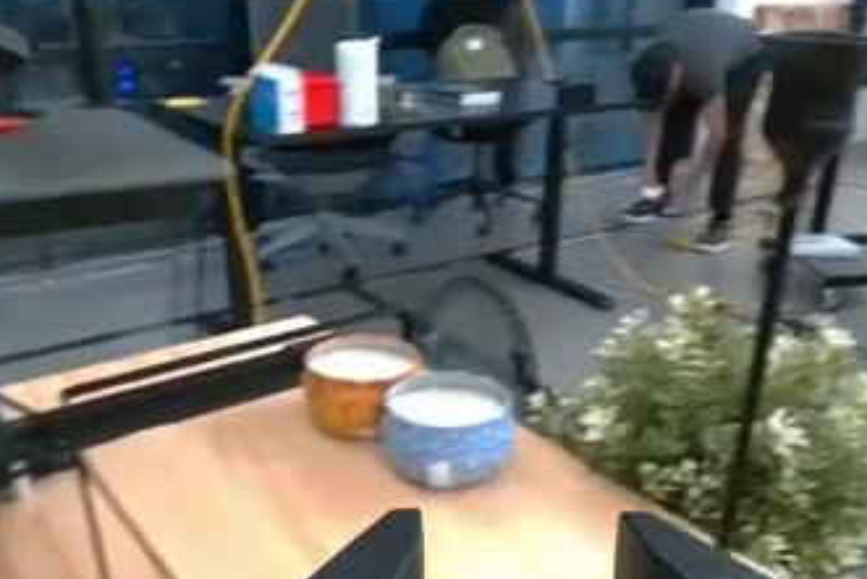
The left/right displacement of the candle holder at column 823, row 64 relative to the tool tip is 3.2 inches to the right.
Right now, the plant is 11.8 inches from the gripper tips.
As shown by the wrist cam, the gripper reaches the candle holder at column 823, row 64 in aim by moving up.
From the end effector fingertips to the blue patterned bowl at column 446, row 430 it is 10.6 inches.
The distance from the fingertips to the orange patterned bowl at column 360, row 365 is 13.1 inches.
Along the gripper's pointing direction, the candle holder at column 823, row 64 lies ahead of the fingertips by 5.2 inches.
